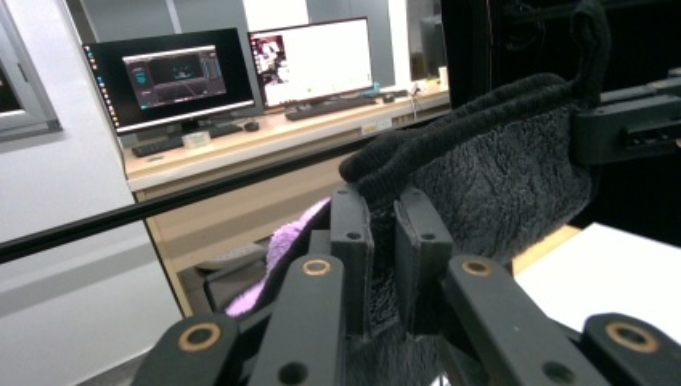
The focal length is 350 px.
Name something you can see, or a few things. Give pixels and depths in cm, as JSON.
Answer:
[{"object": "black towel", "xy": [500, 184], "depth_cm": 14.5}]

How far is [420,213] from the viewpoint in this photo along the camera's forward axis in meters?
0.09

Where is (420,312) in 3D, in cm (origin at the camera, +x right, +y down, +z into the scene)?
(1.8, 2.8, 8.1)

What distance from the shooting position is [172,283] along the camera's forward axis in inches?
51.21

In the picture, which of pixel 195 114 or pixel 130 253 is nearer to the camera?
pixel 130 253

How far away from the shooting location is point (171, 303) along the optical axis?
1302 millimetres

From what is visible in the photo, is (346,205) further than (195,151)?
No

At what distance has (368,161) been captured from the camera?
0.381 feet

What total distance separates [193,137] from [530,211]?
4.408 ft

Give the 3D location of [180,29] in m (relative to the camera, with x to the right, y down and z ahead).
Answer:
(-0.765, -0.780, 1.653)

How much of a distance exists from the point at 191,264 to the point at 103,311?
12.32 inches

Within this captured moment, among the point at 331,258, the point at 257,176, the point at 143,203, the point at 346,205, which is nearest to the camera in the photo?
the point at 331,258

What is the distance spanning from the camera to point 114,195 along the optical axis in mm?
1110

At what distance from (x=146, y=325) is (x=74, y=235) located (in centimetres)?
58.5

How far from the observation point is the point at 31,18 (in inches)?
37.11

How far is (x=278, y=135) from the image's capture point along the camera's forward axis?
1394 millimetres

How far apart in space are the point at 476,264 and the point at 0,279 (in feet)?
4.65

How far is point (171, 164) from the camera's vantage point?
1.20 meters
